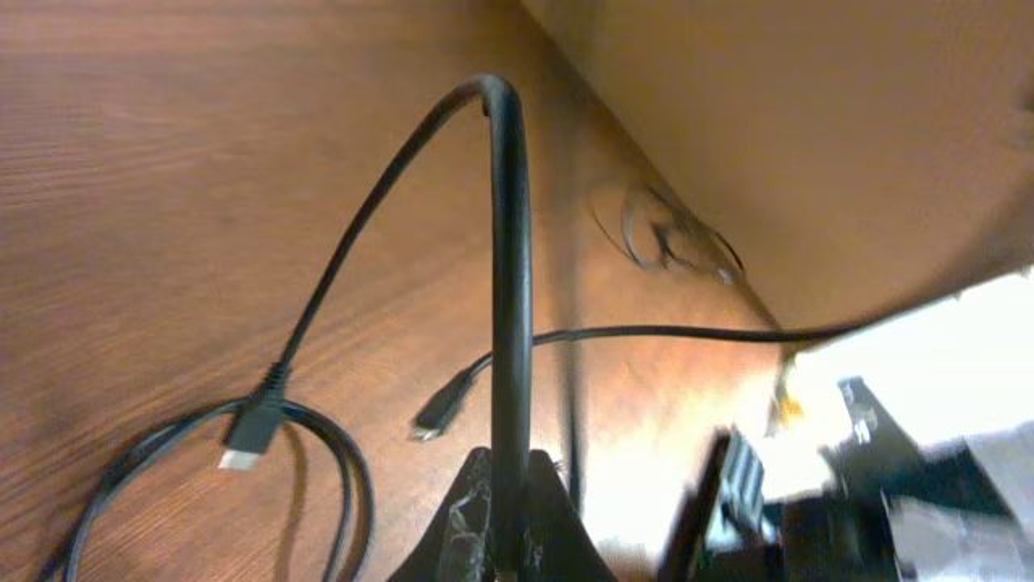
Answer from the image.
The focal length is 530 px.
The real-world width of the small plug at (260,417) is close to 2.3 centimetres.
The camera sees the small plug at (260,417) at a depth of 31.3 centimetres.
